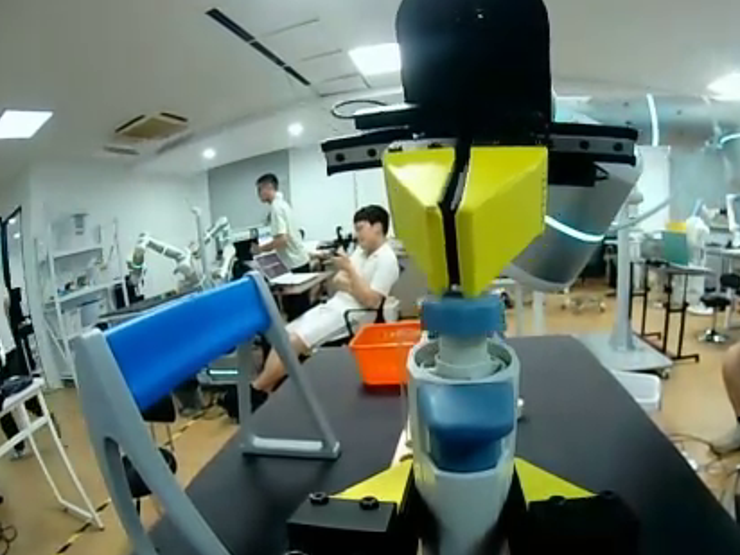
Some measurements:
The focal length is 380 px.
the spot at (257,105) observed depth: 3.860 m
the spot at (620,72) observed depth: 2.898 m
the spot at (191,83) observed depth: 2.871 m
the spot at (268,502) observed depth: 0.418 m
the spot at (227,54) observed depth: 2.534 m
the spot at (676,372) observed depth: 1.925 m
